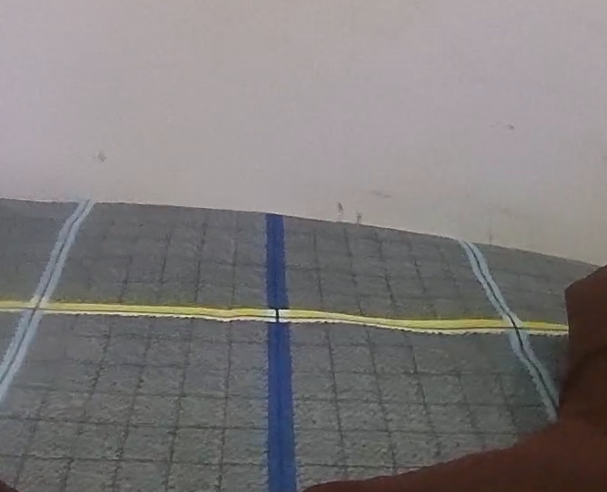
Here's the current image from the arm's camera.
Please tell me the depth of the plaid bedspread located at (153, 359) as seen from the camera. 250mm.
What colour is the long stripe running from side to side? Yellow
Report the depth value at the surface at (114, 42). 352mm.
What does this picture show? It shows patterned fabric with crossing stripes in front of a plain pale surface, with dark reddish-brown shapes at the lower right.
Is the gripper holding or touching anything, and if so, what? Can't tell from this view
